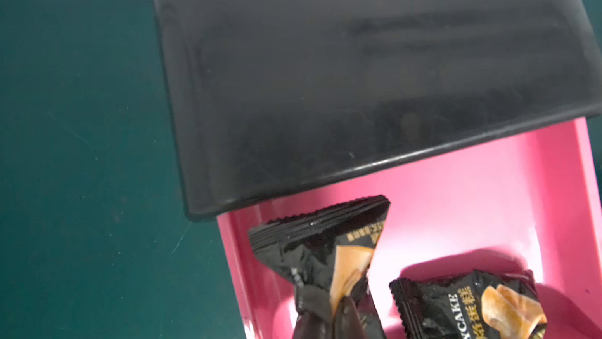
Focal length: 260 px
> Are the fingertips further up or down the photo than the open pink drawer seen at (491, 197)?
down
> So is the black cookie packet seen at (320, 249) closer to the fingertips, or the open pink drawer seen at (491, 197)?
black cookie packet
